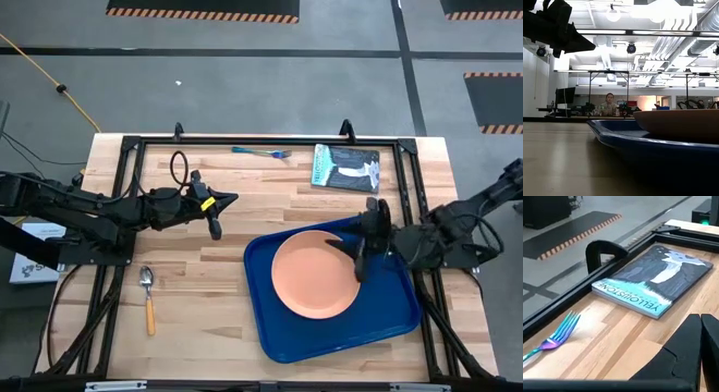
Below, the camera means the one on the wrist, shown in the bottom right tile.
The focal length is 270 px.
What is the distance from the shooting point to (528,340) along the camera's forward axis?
16.65 inches

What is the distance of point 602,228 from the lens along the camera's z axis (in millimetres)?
2930

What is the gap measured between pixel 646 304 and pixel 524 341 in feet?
0.607

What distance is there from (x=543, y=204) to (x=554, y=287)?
1.367 m

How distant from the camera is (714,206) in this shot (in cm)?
150.2

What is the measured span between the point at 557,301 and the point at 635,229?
247.9 cm

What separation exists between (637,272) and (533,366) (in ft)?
0.833

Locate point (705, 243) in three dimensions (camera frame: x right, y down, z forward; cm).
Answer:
(20.1, -12.2, 61.2)

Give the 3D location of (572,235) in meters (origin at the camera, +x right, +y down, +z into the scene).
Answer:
(-0.480, -0.601, 2.841)

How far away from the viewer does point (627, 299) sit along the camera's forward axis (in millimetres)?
465

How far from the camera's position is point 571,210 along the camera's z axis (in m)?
3.350

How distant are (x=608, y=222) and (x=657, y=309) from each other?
108.75 inches

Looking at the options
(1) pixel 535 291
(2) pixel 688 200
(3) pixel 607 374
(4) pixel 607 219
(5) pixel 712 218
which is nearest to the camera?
(3) pixel 607 374

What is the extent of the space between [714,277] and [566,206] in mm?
3040

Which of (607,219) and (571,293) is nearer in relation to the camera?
(571,293)

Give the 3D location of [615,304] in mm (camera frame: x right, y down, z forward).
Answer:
(-7, 17, 474)

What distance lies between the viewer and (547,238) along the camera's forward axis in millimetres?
2830

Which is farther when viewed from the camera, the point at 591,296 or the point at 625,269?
the point at 625,269

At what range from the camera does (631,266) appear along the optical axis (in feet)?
1.850

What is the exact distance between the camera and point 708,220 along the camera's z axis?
1852 millimetres

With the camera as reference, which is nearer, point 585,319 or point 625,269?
point 585,319

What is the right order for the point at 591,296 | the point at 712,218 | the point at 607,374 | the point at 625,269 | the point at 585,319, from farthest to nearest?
1. the point at 712,218
2. the point at 625,269
3. the point at 591,296
4. the point at 585,319
5. the point at 607,374

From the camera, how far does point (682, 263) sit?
0.554 m
